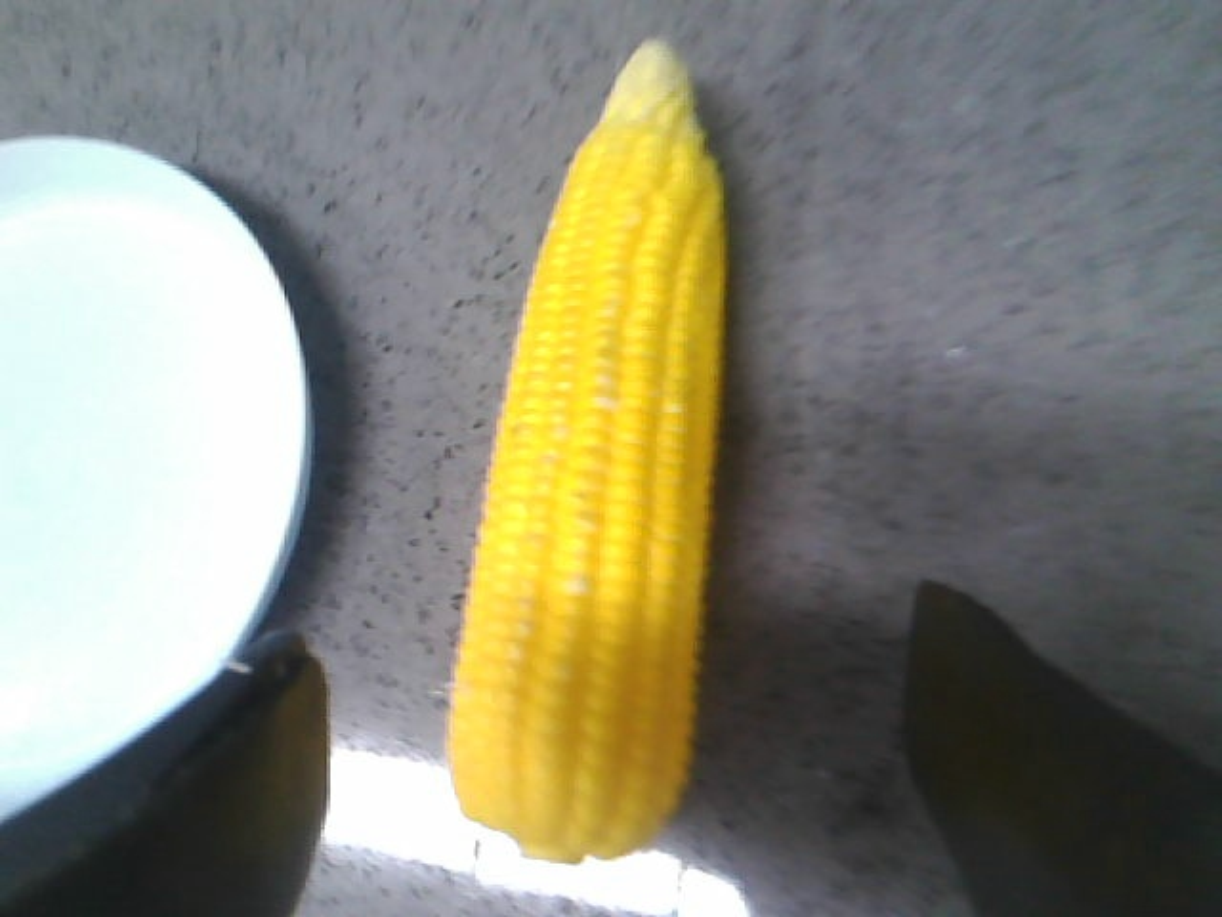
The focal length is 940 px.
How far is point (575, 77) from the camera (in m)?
0.266
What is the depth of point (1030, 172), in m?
0.234
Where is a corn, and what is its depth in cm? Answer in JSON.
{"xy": [575, 673], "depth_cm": 17.4}
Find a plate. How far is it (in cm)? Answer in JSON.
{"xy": [155, 402], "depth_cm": 25.9}
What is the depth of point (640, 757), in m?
0.175
